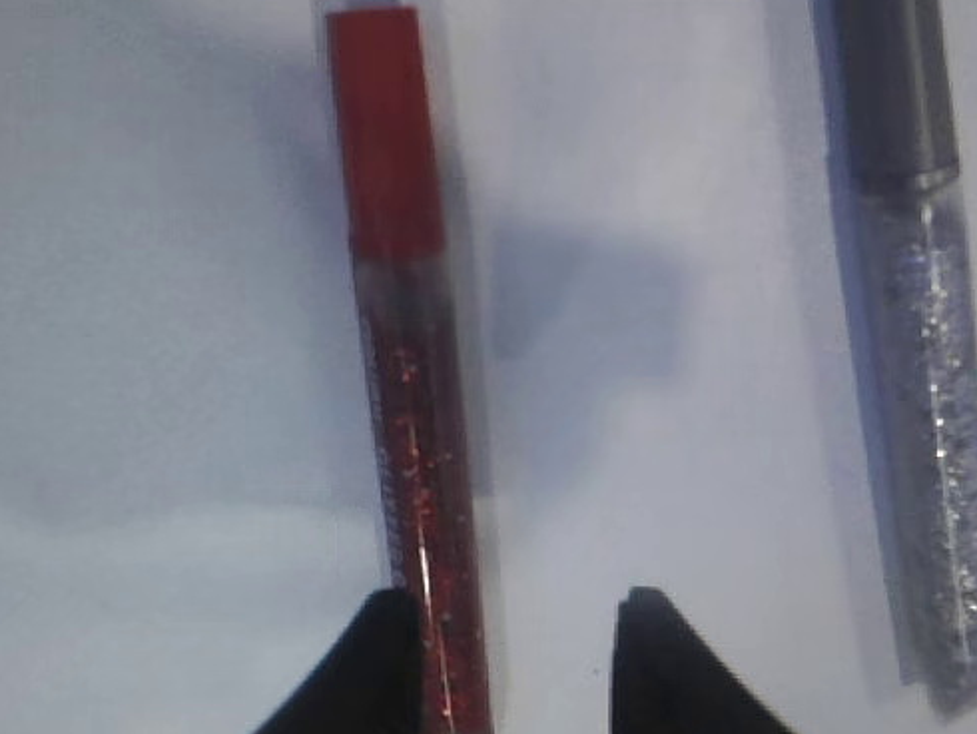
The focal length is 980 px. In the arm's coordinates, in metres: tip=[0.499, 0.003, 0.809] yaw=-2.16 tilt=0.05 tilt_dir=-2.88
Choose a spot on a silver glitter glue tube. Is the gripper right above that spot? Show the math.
Silver glitter glue tube: pixel (902, 138)
Going straight down, the gripper lands at: (506, 490)
Gap right in the picture: about 0.054 m
Gap up in the picture: about 0.056 m
Picture right, in the arm's axes = (cos(yaw), sin(yaw)) = (cos(-2.16), sin(-2.16)) = (-0.556, -0.831)
Picture up, in the arm's axes = (-sin(yaw), cos(yaw)) = (0.831, -0.556)
Move = gap right * picture right + gap up * picture up = 0.054 * (-0.556, -0.831) + 0.056 * (0.831, -0.556) = (0.017, -0.076) m
Target = tip + move = (0.499, 0.003) + (0.017, -0.076) = (0.516, -0.073) m
Length of the move = sqrt(0.017^2 + (-0.076)^2) = 0.078 m
Lined up (within 0.02 m)? 0.078 >= 0.02, so no
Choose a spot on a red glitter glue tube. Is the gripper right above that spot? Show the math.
Red glitter glue tube: pixel (373, 44)
Going straight down, the gripper lands at: (506, 490)
Gap right in the picture: about -0.018 m
Gap up in the picture: about 0.068 m
Picture right, in the arm's axes = (cos(yaw), sin(yaw)) = (cos(-2.16), sin(-2.16)) = (-0.556, -0.831)
Picture up, in the arm's axes = (-sin(yaw), cos(yaw)) = (0.831, -0.556)
Move = gap right * picture right + gap up * picture up = -0.018 * (-0.556, -0.831) + 0.068 * (0.831, -0.556) = (0.067, -0.023) m
Target = tip + move = (0.499, 0.003) + (0.067, -0.023) = (0.566, -0.020) m
Length of the move = sqrt(0.067^2 + (-0.023)^2) = 0.071 m
Lined up (within 0.02 m)? 0.071 >= 0.02, so no
